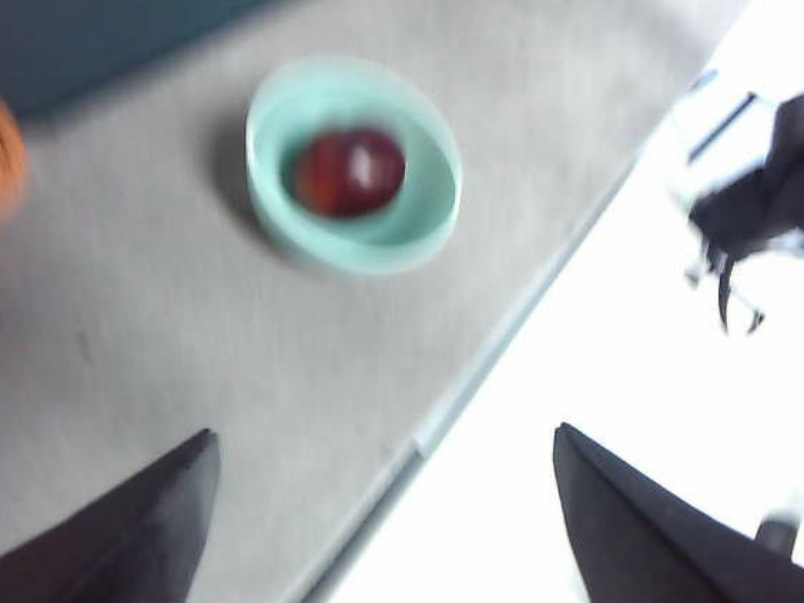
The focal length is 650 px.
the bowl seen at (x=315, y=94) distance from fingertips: 0.297 meters
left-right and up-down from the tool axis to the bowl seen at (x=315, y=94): 0.044 meters to the left; 0.045 meters up
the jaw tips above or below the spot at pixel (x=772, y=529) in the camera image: above
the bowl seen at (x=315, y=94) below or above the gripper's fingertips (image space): above
